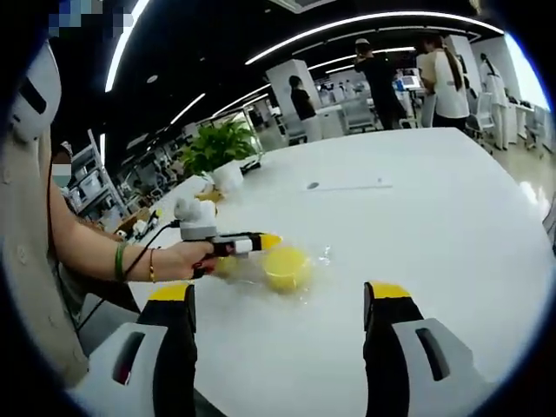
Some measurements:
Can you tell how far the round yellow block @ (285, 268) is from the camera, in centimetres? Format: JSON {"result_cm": 28.8}
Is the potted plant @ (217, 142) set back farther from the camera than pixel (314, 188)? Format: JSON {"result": true}
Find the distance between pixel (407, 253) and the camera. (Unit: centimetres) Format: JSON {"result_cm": 24.8}
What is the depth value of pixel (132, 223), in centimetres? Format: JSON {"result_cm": 100.5}
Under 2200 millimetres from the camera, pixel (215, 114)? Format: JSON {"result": false}
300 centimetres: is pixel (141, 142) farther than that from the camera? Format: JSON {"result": true}
